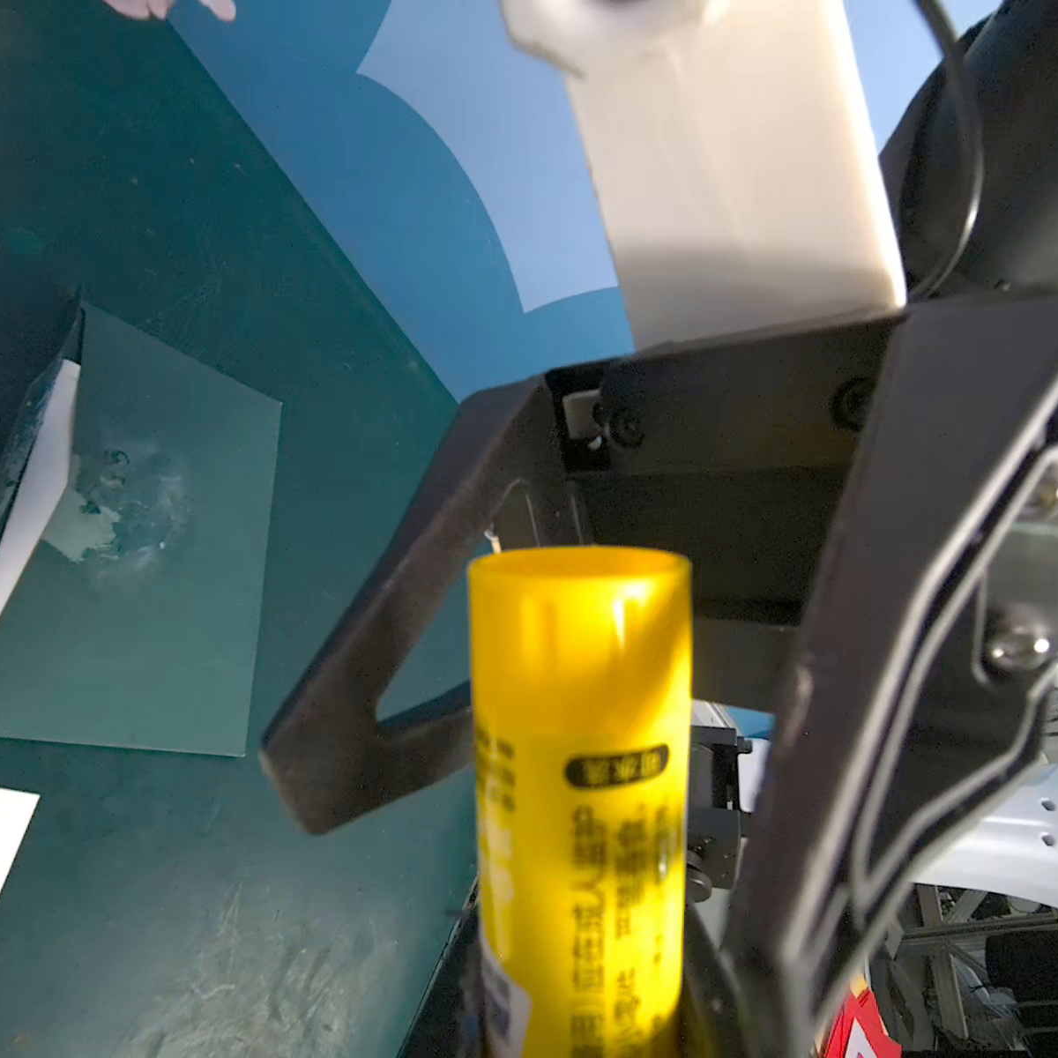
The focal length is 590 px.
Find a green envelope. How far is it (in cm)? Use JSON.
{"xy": [115, 659], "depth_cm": 25.8}
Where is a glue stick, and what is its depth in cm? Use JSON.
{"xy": [609, 945], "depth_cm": 6.9}
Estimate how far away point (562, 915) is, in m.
0.067
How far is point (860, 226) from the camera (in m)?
0.095
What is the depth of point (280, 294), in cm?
41.1
